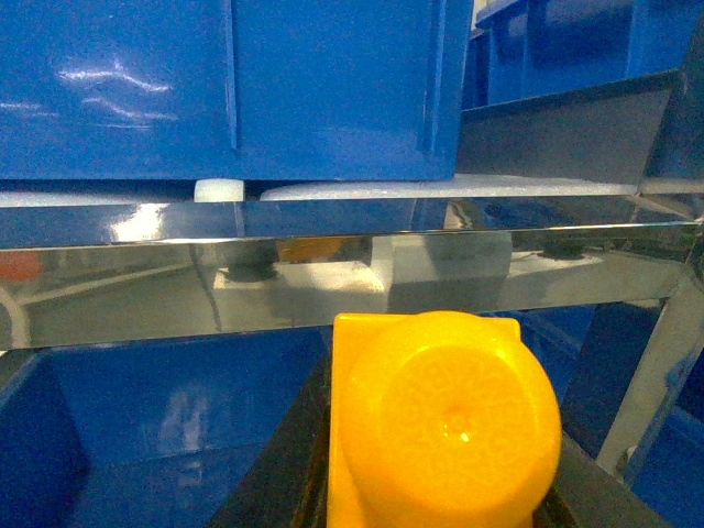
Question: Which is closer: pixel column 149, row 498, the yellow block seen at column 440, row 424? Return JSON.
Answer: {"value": "yellow block seen at column 440, row 424"}

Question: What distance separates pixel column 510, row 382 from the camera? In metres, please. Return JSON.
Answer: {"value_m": 0.062}

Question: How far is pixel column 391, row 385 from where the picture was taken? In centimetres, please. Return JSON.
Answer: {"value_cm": 6.1}

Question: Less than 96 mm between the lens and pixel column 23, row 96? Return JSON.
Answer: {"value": false}

